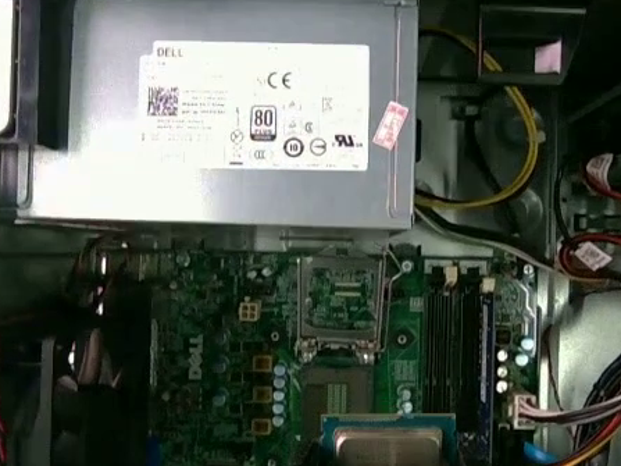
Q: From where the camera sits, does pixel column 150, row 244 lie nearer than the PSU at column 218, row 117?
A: No.
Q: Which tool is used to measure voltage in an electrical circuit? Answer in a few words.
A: A voltmeter or multimeter
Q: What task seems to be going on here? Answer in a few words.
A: Installing a CPU on a motherboard
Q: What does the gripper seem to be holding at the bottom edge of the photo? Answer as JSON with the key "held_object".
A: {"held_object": "computer processor chip"}
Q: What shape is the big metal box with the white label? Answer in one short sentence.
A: The metal box is rectangular.
